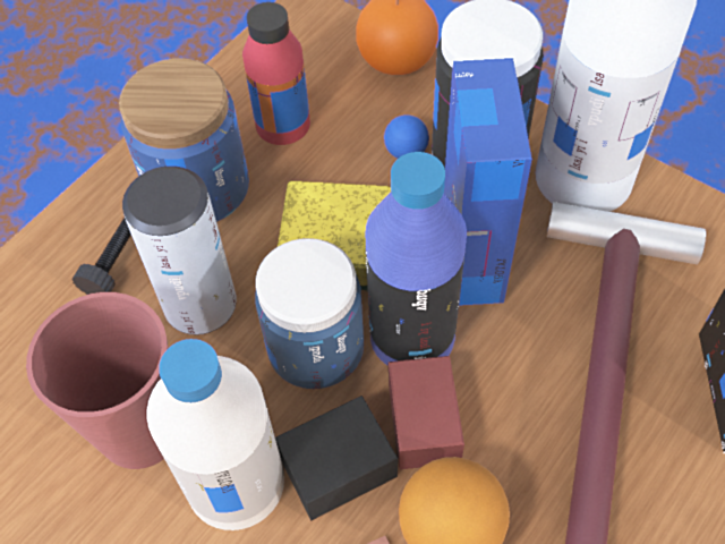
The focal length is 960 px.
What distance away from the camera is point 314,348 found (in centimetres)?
60.7

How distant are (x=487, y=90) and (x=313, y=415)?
0.805 feet

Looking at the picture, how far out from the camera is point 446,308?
60.7cm

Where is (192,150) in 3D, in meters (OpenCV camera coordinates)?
(-0.118, -0.084, 0.664)

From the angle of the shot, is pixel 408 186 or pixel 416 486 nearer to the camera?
pixel 408 186

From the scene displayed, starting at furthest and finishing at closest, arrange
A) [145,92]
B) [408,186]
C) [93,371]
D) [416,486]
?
1. [145,92]
2. [93,371]
3. [416,486]
4. [408,186]

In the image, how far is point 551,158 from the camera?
709mm

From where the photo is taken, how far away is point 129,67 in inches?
74.14

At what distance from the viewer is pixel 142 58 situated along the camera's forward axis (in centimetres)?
189.5

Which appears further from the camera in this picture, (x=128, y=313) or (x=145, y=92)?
(x=145, y=92)

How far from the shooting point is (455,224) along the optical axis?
0.559m

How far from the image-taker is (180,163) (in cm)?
66.8

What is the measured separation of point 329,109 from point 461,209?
0.793 ft

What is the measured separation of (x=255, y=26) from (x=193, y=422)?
316 millimetres

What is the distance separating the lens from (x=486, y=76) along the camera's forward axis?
23.22 inches

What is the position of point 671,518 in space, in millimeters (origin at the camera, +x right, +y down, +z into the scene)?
(196, 156, 609)

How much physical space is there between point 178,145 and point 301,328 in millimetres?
164

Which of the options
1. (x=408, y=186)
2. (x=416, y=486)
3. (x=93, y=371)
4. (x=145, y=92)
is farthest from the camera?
(x=145, y=92)

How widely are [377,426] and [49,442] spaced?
22.5 cm

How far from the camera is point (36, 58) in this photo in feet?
6.244

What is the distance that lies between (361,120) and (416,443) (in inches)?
11.87

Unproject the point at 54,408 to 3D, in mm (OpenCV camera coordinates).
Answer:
(-172, 76, 537)
